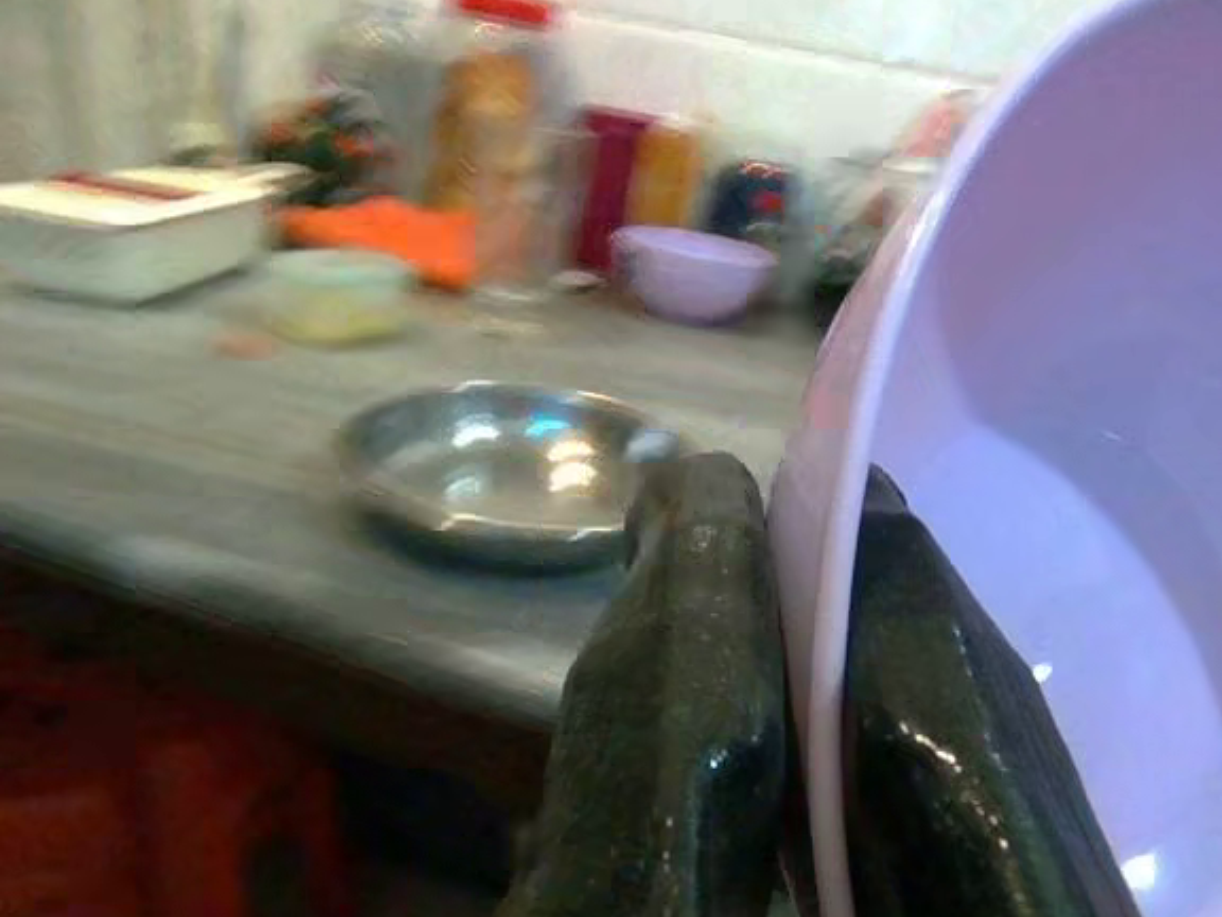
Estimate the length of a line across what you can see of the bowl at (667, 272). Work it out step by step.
Real size: about 12.6 cm
Edge pixels: (615, 264), (759, 288)
Size in pixels = sqrt((759 - 615)^2 + (288 - 264)^2) = 146 px
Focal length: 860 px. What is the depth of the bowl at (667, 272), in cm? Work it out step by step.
Distance from the camera = focal length * real size / size in pixels = 860 * 12.6 / 146 = 74.2 cm
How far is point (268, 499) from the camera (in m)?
0.354
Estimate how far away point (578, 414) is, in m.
0.417
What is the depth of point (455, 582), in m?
0.323
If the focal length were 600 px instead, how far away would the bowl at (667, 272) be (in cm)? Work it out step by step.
Distance from the camera = focal length * real size / size in pixels = 600 * 12.6 / 146 = 51.8 cm
